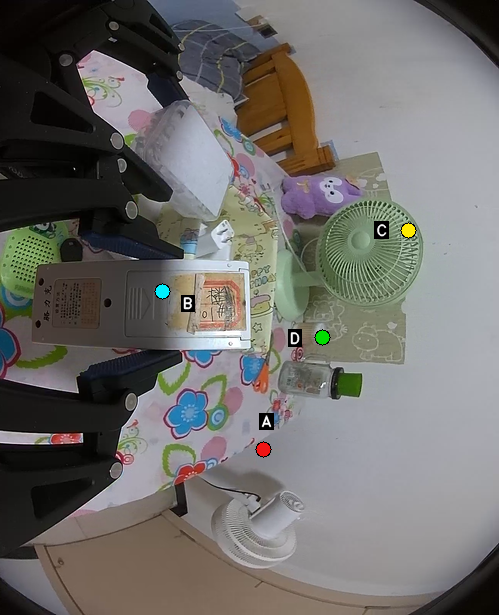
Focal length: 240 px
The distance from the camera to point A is 69.7 cm.
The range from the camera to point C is 31.2 cm.
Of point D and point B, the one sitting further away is point D.
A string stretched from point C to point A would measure 75.6 cm.
